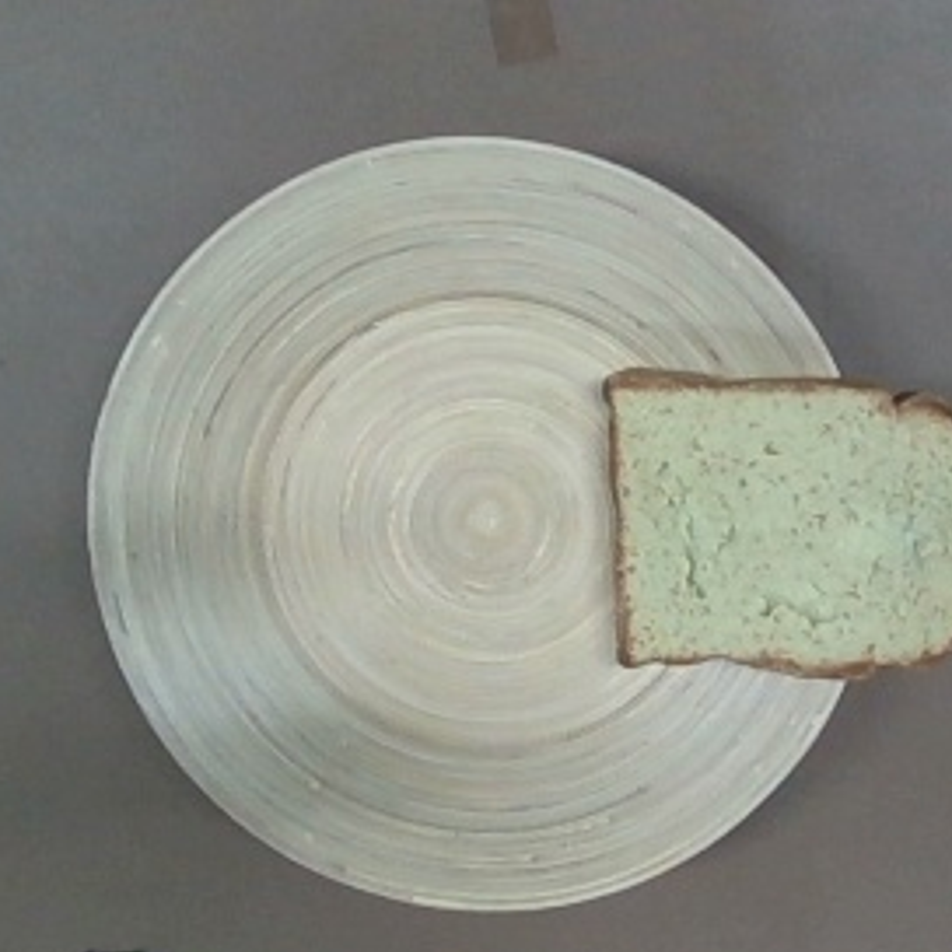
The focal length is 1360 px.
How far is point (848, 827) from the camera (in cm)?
57.3
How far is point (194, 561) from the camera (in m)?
0.534
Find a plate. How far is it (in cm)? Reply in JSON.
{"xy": [390, 516], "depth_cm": 54.7}
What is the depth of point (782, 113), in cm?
53.0
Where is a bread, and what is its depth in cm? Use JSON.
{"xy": [792, 523], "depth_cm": 50.0}
